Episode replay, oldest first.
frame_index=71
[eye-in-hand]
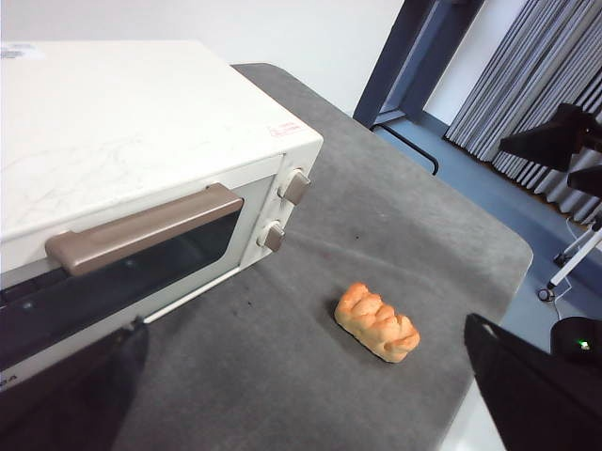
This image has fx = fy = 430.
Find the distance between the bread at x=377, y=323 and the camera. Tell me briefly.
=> Around 50.3 cm.
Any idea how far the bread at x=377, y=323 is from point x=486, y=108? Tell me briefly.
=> Roughly 302.9 cm in a straight line.
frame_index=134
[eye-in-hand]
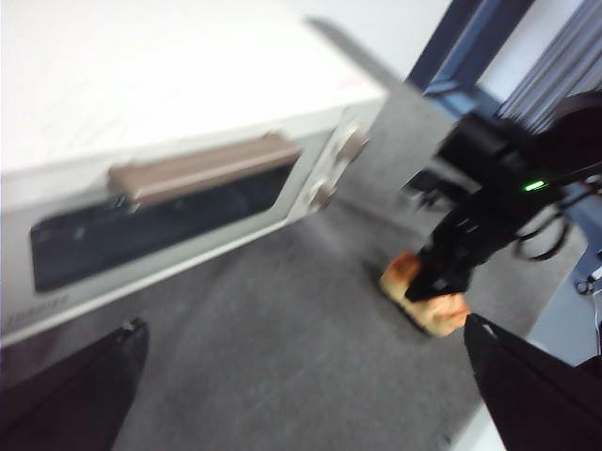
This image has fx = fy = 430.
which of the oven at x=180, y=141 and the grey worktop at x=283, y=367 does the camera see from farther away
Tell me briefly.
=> I think the grey worktop.
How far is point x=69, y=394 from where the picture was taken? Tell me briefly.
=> I'd estimate 8.6 cm.
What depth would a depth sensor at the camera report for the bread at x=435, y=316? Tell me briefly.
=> The bread at x=435, y=316 sits about 48.5 cm away.
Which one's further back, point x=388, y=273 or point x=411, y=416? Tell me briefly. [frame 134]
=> My answer is point x=388, y=273.
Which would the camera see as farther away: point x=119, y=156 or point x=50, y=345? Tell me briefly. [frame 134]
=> Point x=50, y=345 is the more distant one.
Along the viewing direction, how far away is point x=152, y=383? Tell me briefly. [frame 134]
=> It's about 35.4 cm away.
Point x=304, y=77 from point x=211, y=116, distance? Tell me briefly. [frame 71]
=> My estimate is 100.1 cm.
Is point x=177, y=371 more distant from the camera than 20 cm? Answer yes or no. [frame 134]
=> yes
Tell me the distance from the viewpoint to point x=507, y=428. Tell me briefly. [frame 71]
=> Maybe 9.9 cm.
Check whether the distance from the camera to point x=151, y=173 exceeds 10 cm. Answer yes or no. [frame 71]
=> yes
